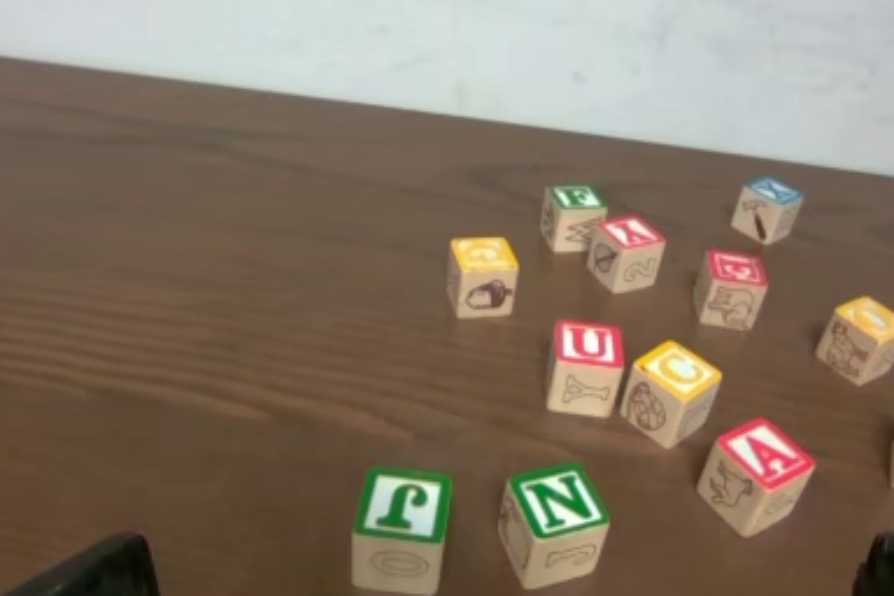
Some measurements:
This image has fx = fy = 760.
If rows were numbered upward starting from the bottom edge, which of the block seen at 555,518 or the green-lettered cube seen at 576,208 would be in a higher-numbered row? the green-lettered cube
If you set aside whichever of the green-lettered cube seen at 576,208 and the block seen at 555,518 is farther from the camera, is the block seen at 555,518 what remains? yes
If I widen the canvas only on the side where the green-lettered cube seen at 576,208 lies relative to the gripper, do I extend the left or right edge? right
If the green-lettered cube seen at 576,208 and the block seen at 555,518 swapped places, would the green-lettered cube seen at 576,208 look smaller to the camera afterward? no
